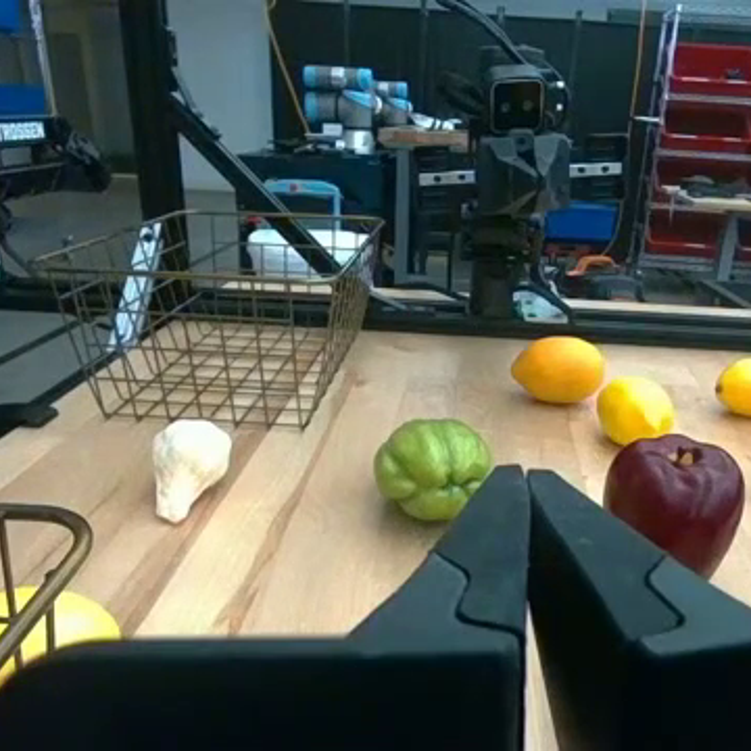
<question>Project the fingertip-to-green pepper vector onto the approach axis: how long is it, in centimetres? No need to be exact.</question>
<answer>25 cm</answer>
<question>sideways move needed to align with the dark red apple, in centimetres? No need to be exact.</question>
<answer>9 cm right</answer>
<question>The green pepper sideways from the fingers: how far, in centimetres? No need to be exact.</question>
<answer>3 cm left</answer>
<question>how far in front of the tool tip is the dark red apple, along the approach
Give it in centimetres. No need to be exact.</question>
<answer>20 cm</answer>
